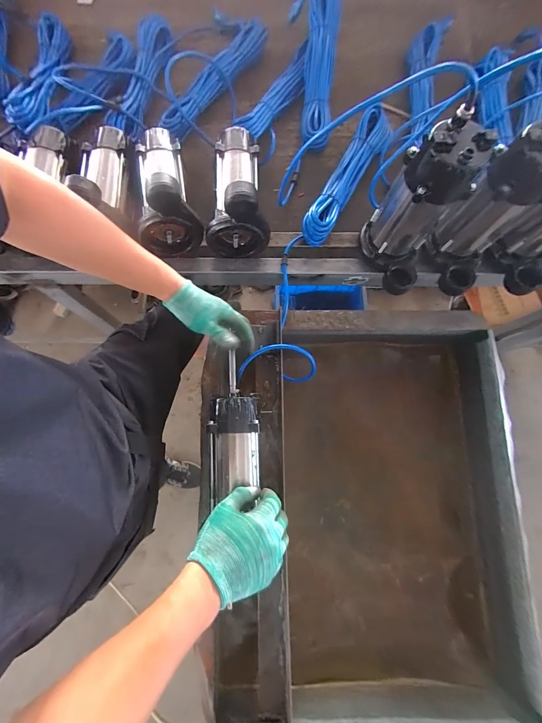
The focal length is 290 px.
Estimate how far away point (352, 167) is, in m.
0.601
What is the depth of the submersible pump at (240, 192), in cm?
57.1
